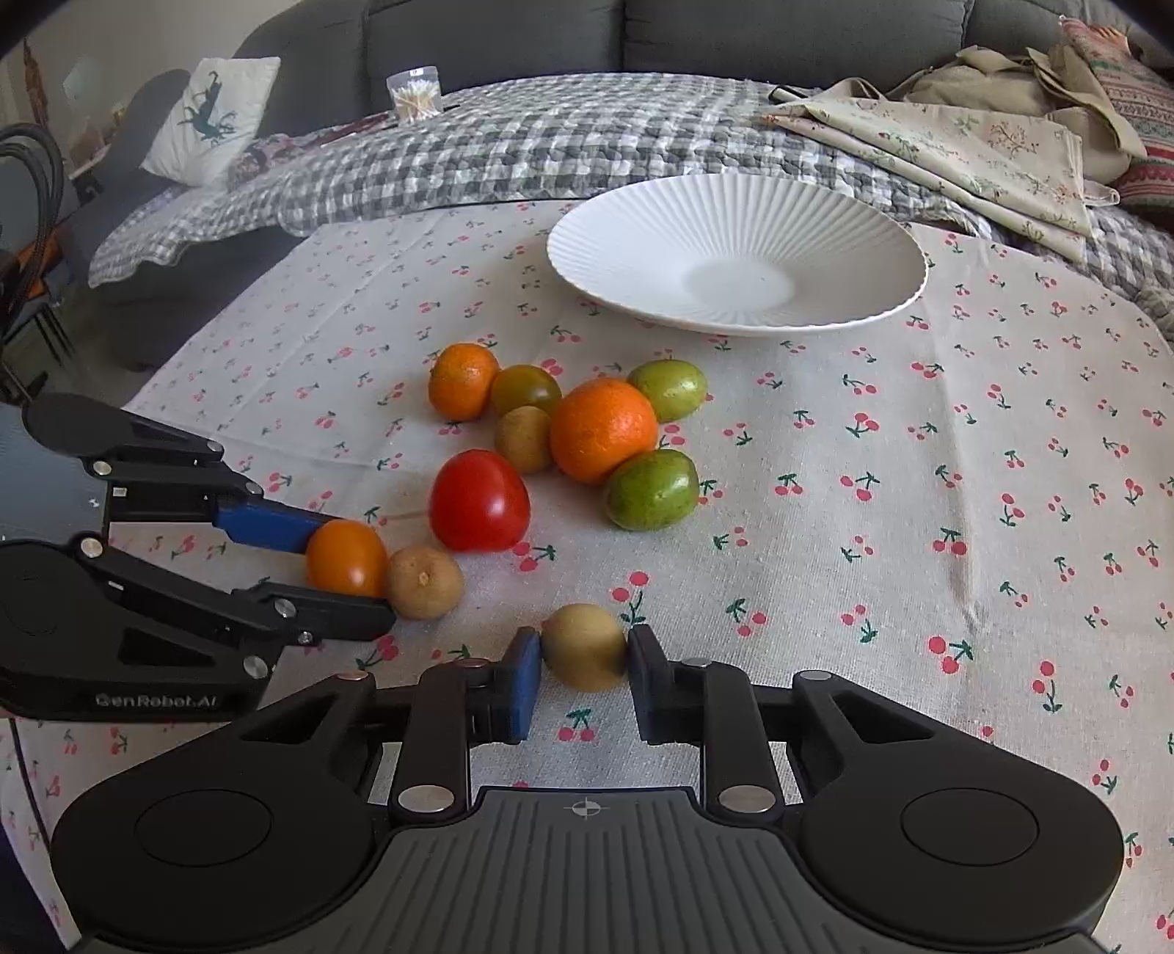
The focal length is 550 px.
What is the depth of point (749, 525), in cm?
19.3
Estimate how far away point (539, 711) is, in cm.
16.2
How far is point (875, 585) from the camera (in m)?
0.17
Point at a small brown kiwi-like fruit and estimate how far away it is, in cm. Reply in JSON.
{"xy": [425, 581], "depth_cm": 17.8}
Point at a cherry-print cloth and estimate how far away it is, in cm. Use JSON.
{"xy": [935, 511], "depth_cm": 18.4}
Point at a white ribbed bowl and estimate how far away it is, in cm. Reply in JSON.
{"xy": [727, 253], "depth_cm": 31.7}
